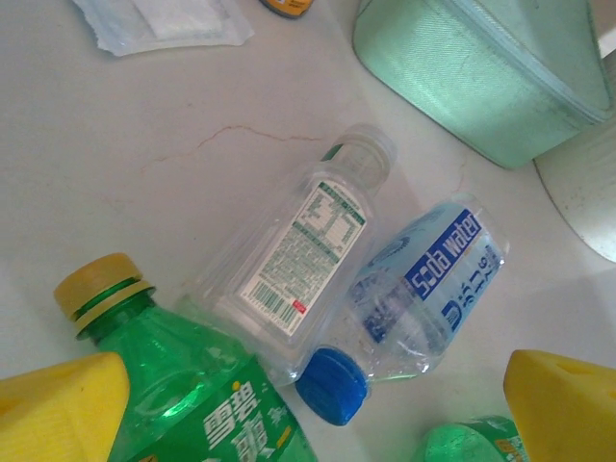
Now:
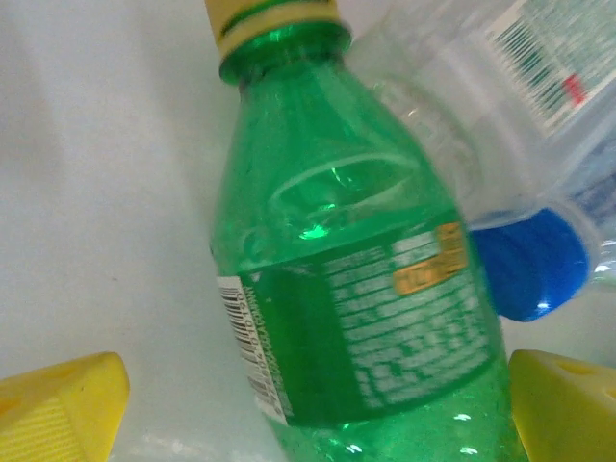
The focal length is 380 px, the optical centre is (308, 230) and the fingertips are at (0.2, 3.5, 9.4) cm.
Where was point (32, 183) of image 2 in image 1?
out of view
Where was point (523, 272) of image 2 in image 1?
[327, 398]
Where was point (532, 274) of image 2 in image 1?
[333, 398]
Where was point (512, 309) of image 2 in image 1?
[334, 420]
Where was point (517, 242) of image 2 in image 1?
[316, 379]
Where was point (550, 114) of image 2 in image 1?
[289, 323]
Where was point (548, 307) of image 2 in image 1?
[348, 414]
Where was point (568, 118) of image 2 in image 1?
[300, 322]
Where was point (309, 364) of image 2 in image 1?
out of view
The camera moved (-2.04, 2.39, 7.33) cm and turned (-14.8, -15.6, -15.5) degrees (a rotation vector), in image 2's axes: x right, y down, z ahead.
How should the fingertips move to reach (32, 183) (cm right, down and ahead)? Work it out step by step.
Match in image 1: out of view, so can't triangulate
Estimated depth ~ 10.0 cm
Right of the camera ~ -7.4 cm
Down from the camera ~ -1.3 cm
From the fingertips = (right, down, depth) - fingertips = (-7.4, -1.3, 10.0) - (0.2, 3.5, 9.4) = (-7.6, -4.8, 0.6) cm
Between the fingers? no
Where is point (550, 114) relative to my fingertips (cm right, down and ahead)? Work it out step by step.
Match in image 1: (289, 323)
Lens distortion: small
Corrected for the turn = (289, 323) rotated by (14.8, 15.6, 15.5) degrees = (381, 230)
Parallax in x = 381 - 550 = -169 px
Pixels from centre = 381 - 308 = 73 px
Depth = (focal length * move right - pixels from centre * move ahead) / parallax = (380 * (-2.04) - 73 * 7.33) / (-169) = (-775.2 - 535.09) / (-169) = -1310.29 / (-169) = 7.8 cm
Right of the camera = (x - centre x) * depth / focal length = (550 - 308) * 7.8 / 380 = 5.0 cm
Down from the camera = (y - centre y) * depth / focal length = (114 - 230) * 7.8 / 380 = -2.4 cm
From the fingertips = (right, down, depth) - fingertips = (5.0, -2.4, 7.8) - (0.2, 3.5, 9.4) = (4.8, -5.9, -1.6) cm
Between the fingers? no
